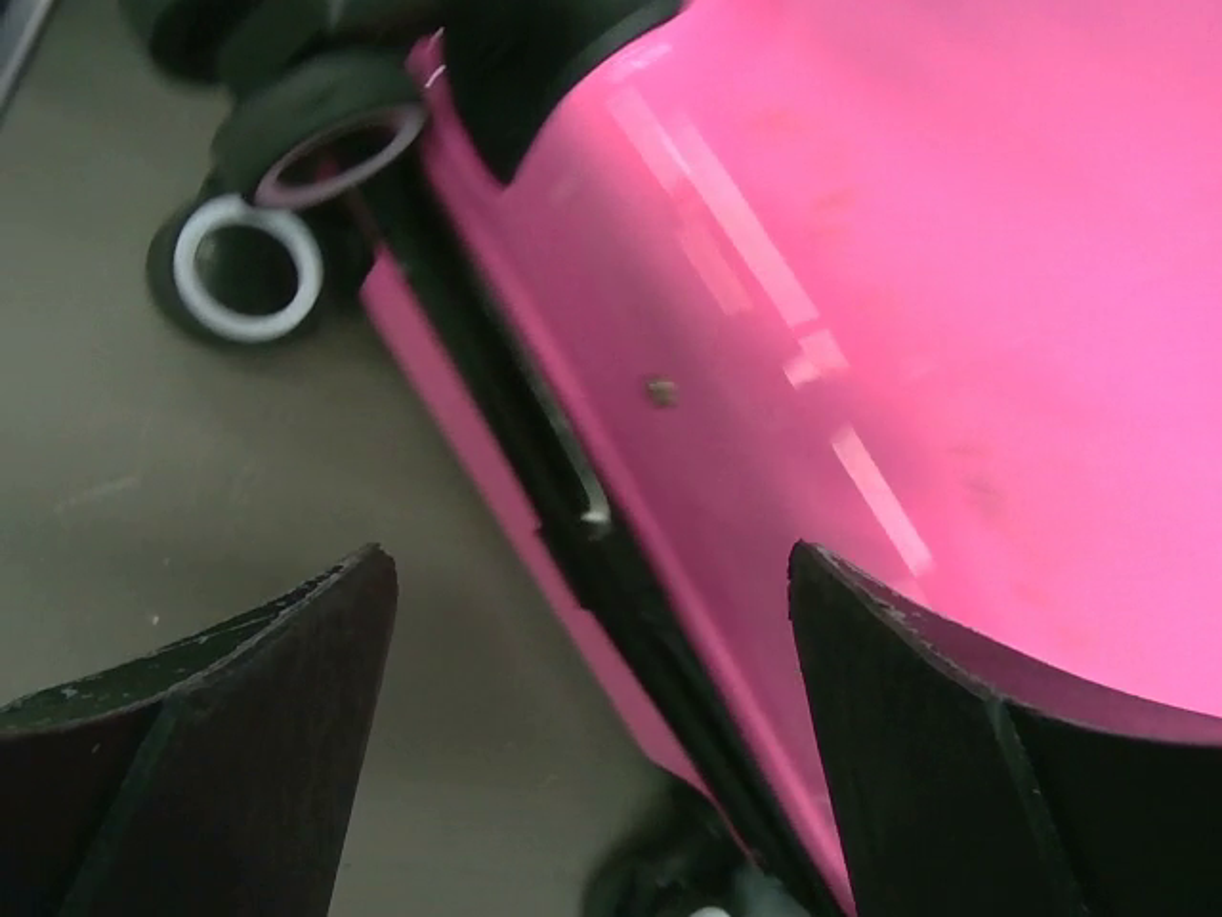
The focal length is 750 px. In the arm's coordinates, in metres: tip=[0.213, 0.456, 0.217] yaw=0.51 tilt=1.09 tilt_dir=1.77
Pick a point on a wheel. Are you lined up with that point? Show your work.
Wheel: at (340, 115)
Where the gripper would land if lowered vertically: (370, 561)
Error right in the picture ≈ -0.047 m
Error up in the picture ≈ 0.104 m
Picture right, in the arm's axes = (cos(yaw), sin(yaw)) = (cos(0.51), sin(0.51)) = (0.873, 0.488)
Picture up, in the arm's axes = (-sin(yaw), cos(yaw)) = (-0.488, 0.873)
Move = error right · picture right + error up · picture up = -0.047 · (0.873, 0.488) + 0.104 · (-0.488, 0.873) = (-0.092, 0.068) m
Goal = tip + move = (0.213, 0.456) + (-0.092, 0.068) = (0.121, 0.524) m
Distance to move = √((-0.092)² + 0.068²) = 0.114 m
Lined up (within 0.02 m)? 0.114 ≥ 0.02, so no
